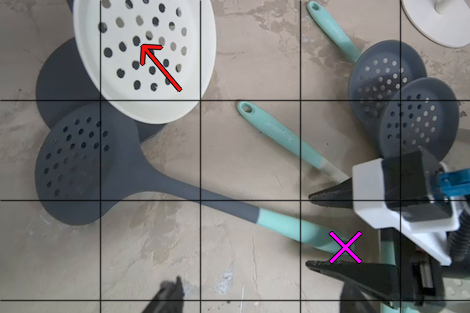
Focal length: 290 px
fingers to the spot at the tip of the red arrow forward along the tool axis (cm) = 11.7
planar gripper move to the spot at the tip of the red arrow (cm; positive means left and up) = 7.2, 5.2
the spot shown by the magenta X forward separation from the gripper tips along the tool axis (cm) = 14.8
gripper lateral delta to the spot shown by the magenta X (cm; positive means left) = -8.6
